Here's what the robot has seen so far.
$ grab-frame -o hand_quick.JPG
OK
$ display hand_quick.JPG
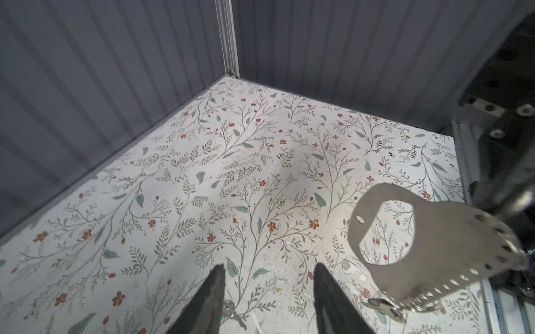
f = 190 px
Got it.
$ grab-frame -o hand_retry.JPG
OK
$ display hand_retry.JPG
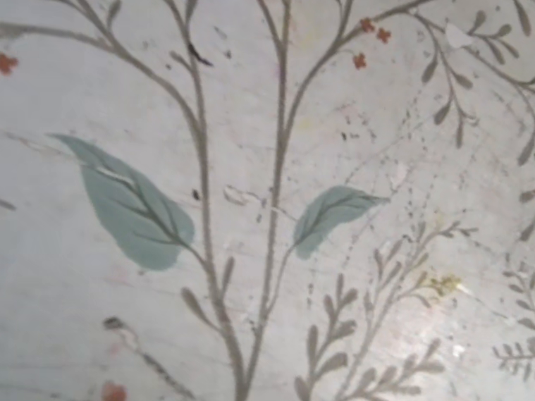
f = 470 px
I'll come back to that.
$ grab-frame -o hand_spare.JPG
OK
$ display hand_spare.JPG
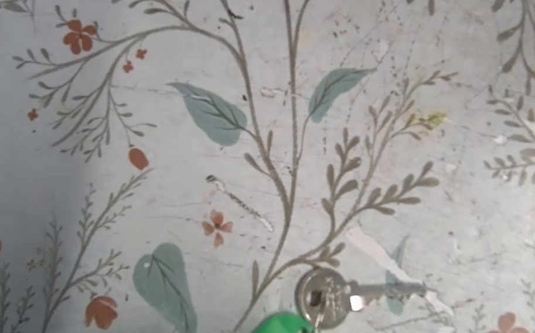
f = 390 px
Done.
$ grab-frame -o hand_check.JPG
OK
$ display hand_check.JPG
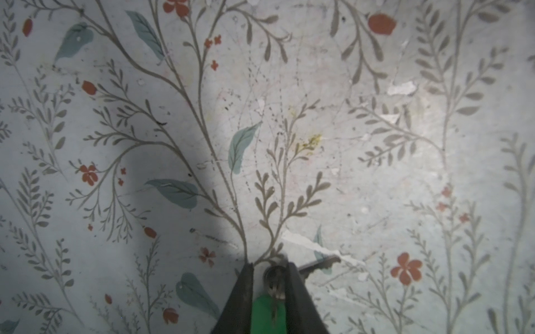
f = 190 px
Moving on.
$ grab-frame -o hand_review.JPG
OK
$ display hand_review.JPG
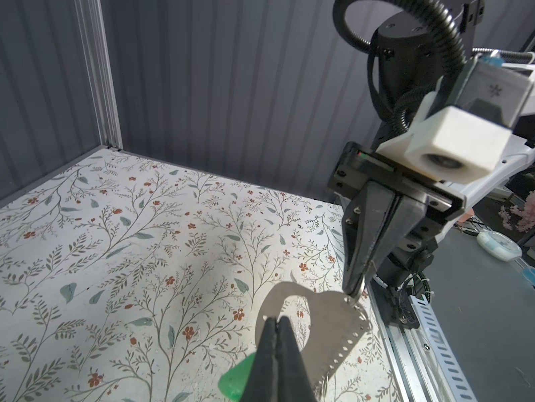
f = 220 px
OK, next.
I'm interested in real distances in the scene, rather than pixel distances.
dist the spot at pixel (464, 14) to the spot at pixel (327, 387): 40 centimetres
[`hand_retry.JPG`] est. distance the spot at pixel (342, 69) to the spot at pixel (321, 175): 3 centimetres
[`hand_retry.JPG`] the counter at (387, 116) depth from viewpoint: 12 centimetres
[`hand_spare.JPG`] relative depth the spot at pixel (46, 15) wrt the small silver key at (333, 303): 3 centimetres
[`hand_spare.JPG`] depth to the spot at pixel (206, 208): 14 centimetres
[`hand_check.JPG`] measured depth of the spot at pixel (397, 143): 8 centimetres
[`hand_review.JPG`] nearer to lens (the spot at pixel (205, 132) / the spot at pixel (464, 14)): the spot at pixel (464, 14)
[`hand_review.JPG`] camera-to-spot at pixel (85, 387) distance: 26 centimetres
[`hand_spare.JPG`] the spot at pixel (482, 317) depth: 13 centimetres
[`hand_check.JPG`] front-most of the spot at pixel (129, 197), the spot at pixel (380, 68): the spot at pixel (380, 68)
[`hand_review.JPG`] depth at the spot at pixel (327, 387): 31 centimetres
